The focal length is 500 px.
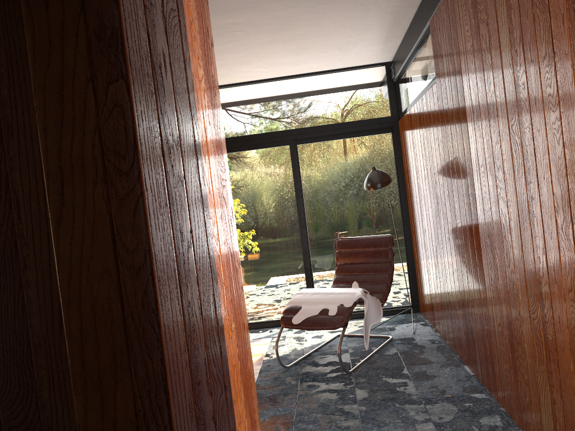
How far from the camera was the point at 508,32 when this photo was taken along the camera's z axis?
82.0 inches

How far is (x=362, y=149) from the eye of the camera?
5155 mm

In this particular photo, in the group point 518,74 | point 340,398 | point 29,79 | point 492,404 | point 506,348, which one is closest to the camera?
point 29,79

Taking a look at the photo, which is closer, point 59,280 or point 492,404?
point 59,280

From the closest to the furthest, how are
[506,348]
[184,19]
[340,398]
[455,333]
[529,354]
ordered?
[184,19] < [529,354] < [506,348] < [340,398] < [455,333]

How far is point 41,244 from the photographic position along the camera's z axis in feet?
4.53

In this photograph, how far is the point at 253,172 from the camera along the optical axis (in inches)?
205

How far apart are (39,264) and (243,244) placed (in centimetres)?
386

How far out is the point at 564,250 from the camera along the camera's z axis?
1.81 m

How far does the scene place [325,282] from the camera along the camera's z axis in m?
5.23

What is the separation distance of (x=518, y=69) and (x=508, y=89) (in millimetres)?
134

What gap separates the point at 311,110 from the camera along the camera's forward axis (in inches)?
202

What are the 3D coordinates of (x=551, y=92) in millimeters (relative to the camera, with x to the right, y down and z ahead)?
(940, -437, 1775)

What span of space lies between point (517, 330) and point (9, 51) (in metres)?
2.36

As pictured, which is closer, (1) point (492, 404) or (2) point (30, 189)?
(2) point (30, 189)

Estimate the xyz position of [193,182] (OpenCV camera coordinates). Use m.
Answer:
(-0.20, -0.07, 1.05)

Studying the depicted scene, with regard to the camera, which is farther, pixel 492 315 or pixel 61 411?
pixel 492 315

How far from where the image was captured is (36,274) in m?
1.39

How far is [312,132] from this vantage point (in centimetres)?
512

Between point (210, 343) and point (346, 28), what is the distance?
135 inches

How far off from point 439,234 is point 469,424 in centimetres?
155

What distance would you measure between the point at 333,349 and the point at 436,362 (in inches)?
35.7

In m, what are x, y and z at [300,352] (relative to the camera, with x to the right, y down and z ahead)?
(0.11, 1.17, 4.23)
